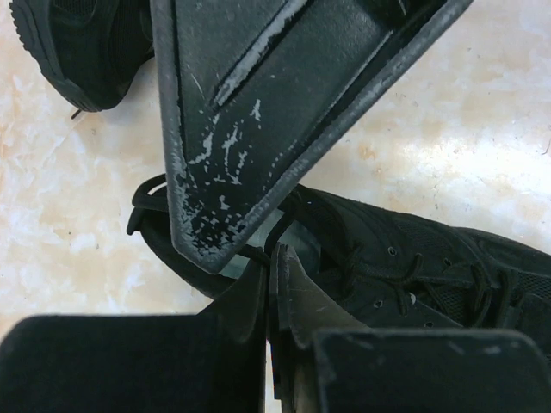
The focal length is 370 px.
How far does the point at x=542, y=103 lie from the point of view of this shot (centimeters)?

25.3 centimeters from the camera.

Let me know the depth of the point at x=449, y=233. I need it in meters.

It's about 0.190 meters away.

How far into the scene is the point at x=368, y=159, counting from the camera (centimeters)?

Somewhere near 27.2 centimeters.

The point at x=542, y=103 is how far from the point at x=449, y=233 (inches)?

Looks like 5.6 inches.

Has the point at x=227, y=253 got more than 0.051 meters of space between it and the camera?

yep

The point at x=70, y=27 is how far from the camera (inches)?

Maybe 9.0 inches.

